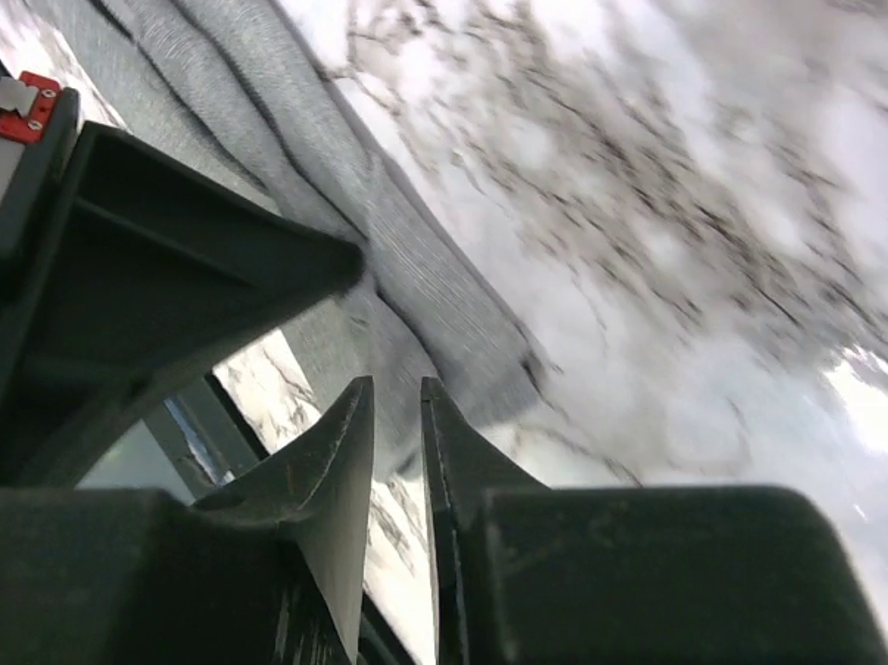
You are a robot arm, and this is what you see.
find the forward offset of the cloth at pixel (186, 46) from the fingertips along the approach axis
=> About 120 millimetres.
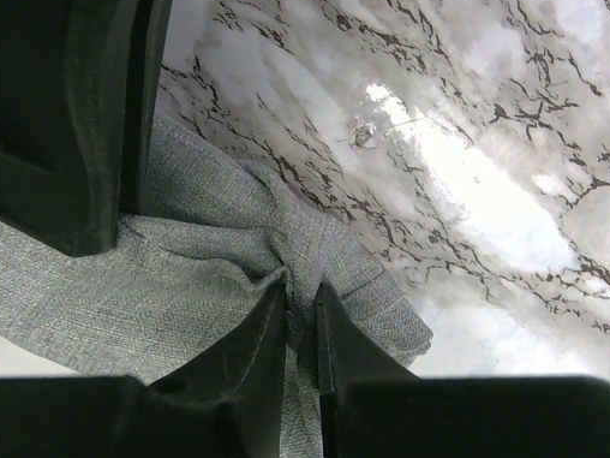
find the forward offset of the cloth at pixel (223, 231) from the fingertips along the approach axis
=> About 9 millimetres.
